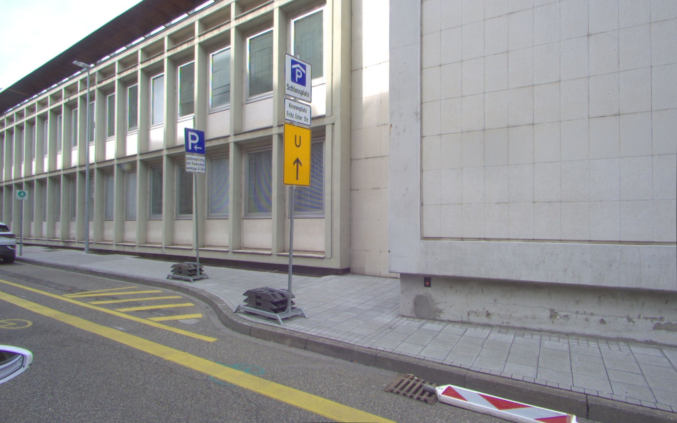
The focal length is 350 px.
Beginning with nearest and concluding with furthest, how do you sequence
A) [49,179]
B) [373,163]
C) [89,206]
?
[373,163] < [89,206] < [49,179]

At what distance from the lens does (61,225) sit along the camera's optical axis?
776 inches

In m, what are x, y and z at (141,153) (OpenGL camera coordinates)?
(-8.28, 2.61, -14.54)

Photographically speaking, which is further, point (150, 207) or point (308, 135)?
point (150, 207)

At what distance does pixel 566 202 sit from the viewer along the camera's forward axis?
4.47 meters

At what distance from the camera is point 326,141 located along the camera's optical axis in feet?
30.8

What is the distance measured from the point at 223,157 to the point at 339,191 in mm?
5290

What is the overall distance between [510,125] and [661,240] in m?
2.15

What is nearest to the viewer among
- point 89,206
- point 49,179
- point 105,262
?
point 105,262

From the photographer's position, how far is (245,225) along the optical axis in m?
11.5

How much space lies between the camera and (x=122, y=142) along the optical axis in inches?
622

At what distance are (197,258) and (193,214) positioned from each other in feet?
7.56

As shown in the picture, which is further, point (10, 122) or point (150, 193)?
point (10, 122)

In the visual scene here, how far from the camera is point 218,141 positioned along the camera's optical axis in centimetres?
1189

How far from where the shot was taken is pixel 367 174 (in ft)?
30.5

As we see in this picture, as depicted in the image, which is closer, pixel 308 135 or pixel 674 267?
pixel 674 267

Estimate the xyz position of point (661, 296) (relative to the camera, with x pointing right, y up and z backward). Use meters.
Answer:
(3.80, -0.89, -4.07)

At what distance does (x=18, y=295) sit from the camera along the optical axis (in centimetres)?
724

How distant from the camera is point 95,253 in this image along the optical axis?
51.1 ft

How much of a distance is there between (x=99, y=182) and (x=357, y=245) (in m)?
14.3

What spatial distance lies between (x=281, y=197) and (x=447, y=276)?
652 cm

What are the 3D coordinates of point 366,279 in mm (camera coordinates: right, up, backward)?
(706, -1499, -8752)

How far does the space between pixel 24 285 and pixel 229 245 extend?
5147mm
